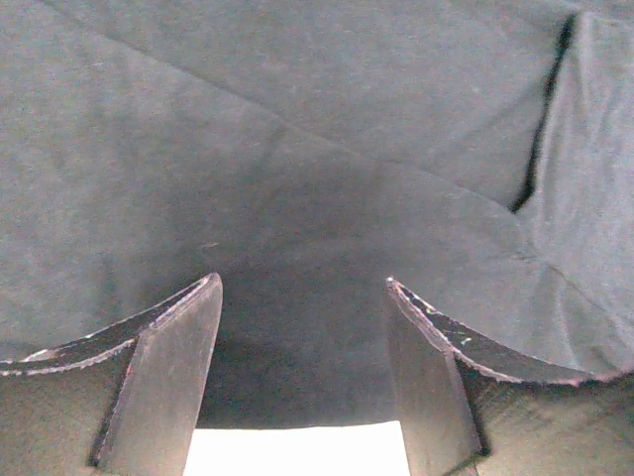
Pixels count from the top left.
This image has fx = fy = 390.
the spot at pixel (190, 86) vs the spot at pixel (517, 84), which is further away The spot at pixel (517, 84) lies farther out.
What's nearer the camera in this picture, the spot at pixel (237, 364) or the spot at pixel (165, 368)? I'd say the spot at pixel (165, 368).
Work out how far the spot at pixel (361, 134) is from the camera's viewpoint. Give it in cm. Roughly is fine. I'd say 17cm.
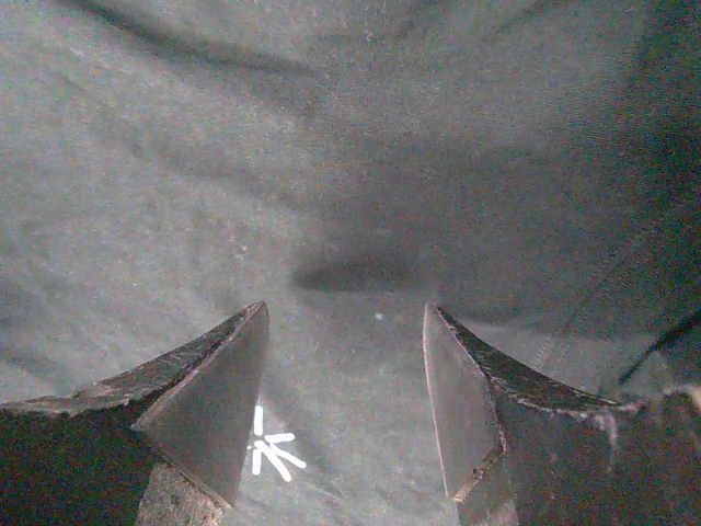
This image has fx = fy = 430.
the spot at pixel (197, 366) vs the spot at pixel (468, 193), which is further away The spot at pixel (468, 193) lies farther out.
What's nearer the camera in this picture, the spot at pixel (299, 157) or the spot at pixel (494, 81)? I'd say the spot at pixel (494, 81).
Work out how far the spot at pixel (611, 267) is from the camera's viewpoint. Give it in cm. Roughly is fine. I'd say 13cm.
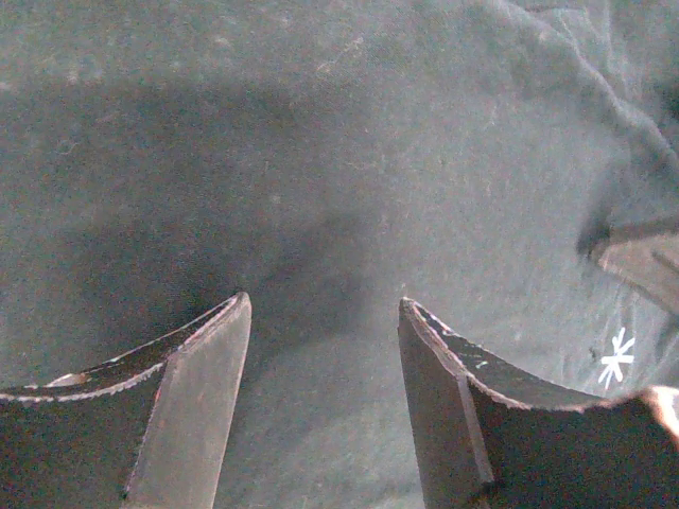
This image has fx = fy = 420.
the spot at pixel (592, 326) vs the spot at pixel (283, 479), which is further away The spot at pixel (592, 326) lies farther out.
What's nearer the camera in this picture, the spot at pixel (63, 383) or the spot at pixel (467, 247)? I'd say the spot at pixel (63, 383).
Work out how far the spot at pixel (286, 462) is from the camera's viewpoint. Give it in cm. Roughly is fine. I'd say 18cm.
